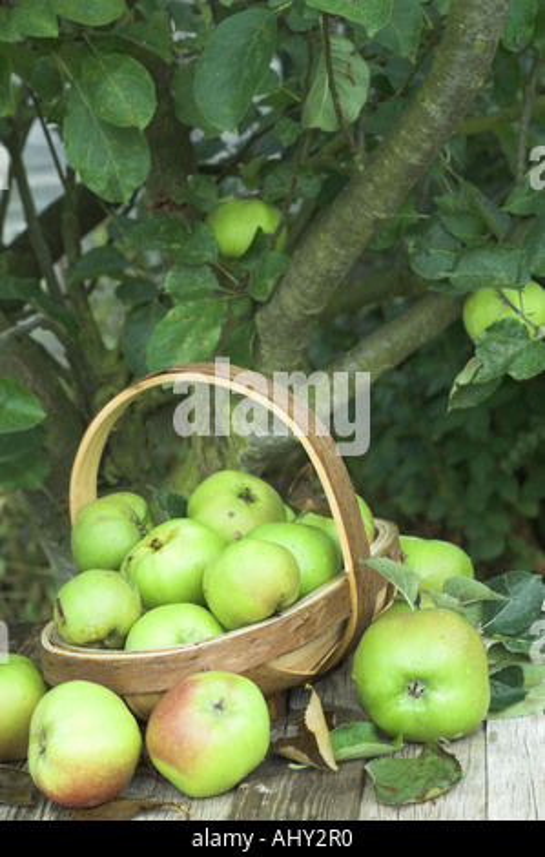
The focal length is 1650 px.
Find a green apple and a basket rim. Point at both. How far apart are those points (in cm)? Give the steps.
Green apple: at (423, 675), depth ≈ 121.7 cm
Basket rim: at (226, 640), depth ≈ 121.2 cm
Difference in the image plane ≈ 14.8 cm
Depth difference = 121.7 - 121.2 = 0.5 cm
Straight-line distance = sqrt(difference in the image plane^2 + depth difference^2) = sqrt(14.8^2 + 0.5^2) = 14.8 cm
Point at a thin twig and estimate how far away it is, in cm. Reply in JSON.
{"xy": [334, 86], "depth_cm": 137.6}
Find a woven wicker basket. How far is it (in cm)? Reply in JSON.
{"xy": [263, 640], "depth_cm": 122.5}
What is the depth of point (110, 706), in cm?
119.4
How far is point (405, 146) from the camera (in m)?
1.399
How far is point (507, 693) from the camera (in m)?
1.274
